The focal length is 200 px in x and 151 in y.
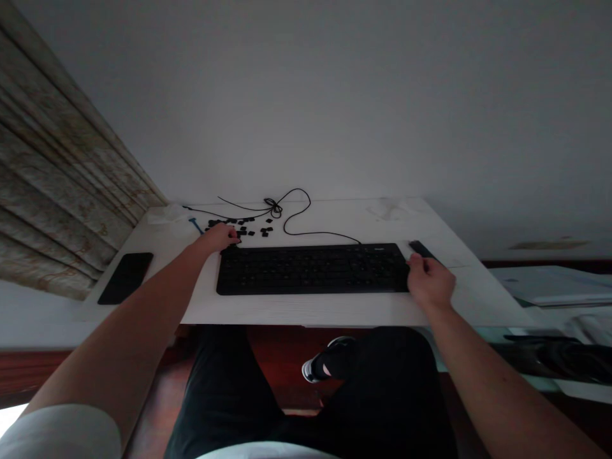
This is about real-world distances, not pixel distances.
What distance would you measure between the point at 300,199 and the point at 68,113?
21.41 inches

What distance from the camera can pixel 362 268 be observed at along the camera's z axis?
475 millimetres

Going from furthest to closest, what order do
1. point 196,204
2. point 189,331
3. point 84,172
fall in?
point 189,331 > point 196,204 > point 84,172

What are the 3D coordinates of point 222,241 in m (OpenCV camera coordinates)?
(-0.193, 0.037, 0.429)

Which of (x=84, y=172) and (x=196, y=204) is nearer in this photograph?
(x=84, y=172)

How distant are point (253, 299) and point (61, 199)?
0.441 m

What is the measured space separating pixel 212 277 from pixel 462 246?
1.928ft

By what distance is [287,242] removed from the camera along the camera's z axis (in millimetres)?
508

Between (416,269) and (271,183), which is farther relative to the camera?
(271,183)

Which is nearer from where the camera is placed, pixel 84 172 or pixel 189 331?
pixel 84 172

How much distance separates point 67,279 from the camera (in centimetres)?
31.9

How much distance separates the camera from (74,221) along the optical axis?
0.308 metres

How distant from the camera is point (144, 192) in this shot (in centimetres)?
50.1

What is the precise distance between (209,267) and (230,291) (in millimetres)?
101

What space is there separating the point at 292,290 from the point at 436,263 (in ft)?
0.952

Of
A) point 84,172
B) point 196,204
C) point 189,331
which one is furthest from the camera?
point 189,331

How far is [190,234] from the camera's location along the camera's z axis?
50.8cm

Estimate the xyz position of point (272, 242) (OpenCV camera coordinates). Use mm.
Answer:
(-88, 44, 509)

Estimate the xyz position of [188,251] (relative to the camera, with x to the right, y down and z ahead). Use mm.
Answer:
(-220, 56, 337)

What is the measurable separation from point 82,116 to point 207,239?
39.2cm

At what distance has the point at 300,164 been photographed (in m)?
0.609

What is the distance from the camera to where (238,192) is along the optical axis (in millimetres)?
600

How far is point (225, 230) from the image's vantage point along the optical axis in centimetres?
44.4
